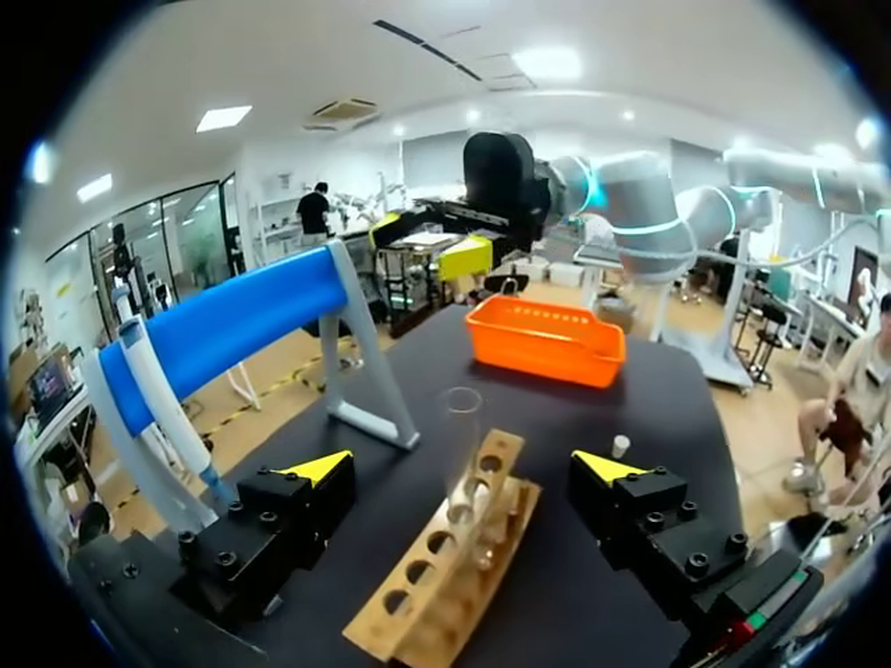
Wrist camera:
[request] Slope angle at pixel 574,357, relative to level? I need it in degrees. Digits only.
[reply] 79
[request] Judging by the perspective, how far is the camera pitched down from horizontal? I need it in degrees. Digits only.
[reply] 26
